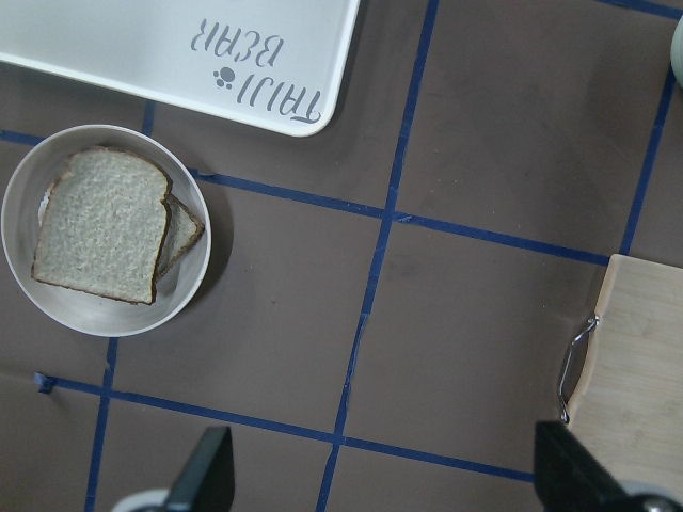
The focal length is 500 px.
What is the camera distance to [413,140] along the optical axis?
0.48 meters

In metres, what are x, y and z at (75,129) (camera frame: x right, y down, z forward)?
(-0.245, -0.116, 0.452)

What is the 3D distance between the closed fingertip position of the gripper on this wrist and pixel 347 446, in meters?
0.39

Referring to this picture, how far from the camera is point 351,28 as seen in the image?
45.5 centimetres

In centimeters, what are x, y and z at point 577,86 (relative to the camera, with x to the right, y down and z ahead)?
(22.2, -16.1, 47.0)

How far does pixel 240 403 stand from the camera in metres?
0.52

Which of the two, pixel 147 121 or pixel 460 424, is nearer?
pixel 147 121

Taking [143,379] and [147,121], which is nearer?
[147,121]

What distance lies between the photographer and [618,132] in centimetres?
47.6

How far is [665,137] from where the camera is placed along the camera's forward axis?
18.73 inches

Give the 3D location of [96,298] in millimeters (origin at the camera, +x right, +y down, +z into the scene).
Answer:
(-248, 42, 498)

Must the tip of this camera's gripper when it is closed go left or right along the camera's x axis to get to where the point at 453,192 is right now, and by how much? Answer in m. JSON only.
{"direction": "right", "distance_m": 0.095}

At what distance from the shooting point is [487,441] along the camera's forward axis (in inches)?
20.36

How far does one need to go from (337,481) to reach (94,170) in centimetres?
39.1

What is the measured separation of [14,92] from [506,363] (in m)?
0.55

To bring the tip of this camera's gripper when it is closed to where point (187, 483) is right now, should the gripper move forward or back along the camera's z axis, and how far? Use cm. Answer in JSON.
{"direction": "back", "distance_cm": 4.6}

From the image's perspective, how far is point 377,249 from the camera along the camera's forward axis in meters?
0.49

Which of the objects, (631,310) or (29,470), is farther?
(29,470)

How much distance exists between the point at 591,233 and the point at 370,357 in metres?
0.25

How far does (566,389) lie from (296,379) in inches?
10.87

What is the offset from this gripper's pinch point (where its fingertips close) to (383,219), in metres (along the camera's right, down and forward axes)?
(0.028, -0.094, 0.328)

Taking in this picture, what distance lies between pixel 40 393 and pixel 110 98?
1.020 ft

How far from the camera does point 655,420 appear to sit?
496mm

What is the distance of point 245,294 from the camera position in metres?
0.50

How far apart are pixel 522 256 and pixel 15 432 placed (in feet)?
1.83
